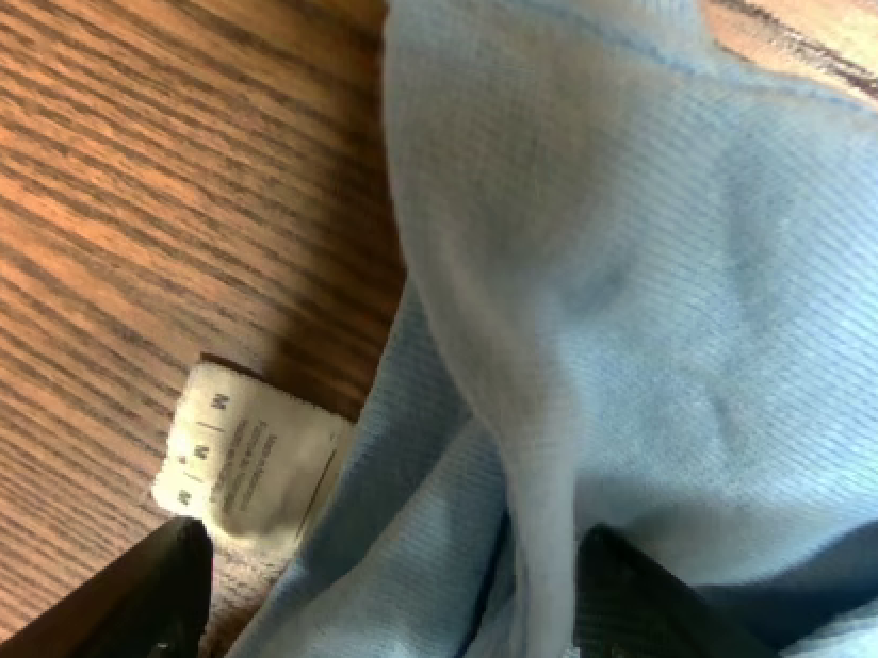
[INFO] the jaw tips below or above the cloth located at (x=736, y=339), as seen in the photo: below
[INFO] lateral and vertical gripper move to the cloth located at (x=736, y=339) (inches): right: 1.5 and up: 1.4
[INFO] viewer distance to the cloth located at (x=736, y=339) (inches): 3.1
